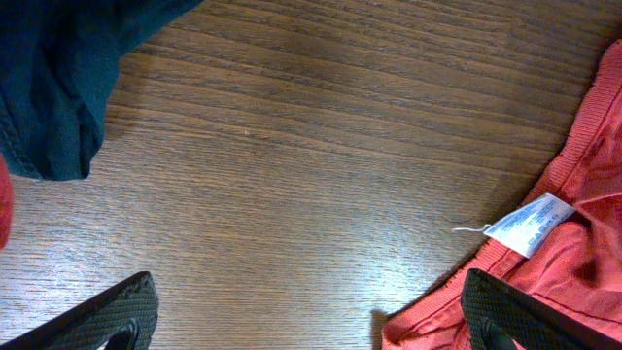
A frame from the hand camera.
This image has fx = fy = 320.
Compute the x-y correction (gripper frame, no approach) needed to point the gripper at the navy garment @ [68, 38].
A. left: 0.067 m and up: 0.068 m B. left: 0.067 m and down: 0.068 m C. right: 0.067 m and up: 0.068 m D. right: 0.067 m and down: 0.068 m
A
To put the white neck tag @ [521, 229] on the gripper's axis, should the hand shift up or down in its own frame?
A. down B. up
A
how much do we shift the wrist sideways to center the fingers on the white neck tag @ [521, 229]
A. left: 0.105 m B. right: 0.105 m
B
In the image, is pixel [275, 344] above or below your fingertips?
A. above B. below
B
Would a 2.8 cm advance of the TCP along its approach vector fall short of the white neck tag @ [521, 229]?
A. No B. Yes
B
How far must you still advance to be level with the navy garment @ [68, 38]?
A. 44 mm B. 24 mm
B
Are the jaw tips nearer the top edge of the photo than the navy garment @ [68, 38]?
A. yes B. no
B
